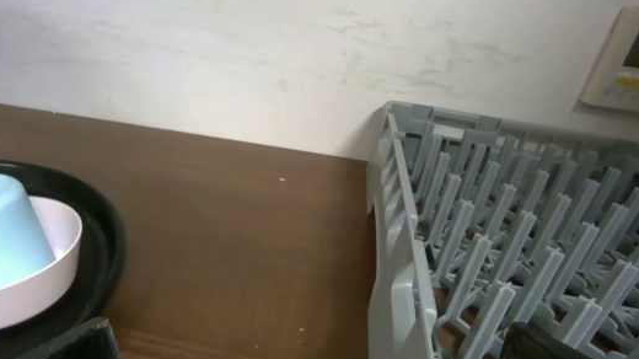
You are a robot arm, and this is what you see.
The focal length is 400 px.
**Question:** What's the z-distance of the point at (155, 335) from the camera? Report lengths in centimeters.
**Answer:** 28.6 cm

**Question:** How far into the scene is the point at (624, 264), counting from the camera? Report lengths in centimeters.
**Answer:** 29.2 cm

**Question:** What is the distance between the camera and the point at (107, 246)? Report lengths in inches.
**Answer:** 13.8 in

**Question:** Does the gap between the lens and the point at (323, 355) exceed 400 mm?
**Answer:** No

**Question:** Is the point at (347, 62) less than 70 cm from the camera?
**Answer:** Yes

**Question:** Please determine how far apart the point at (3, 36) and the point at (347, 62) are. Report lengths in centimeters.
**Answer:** 50.8 cm

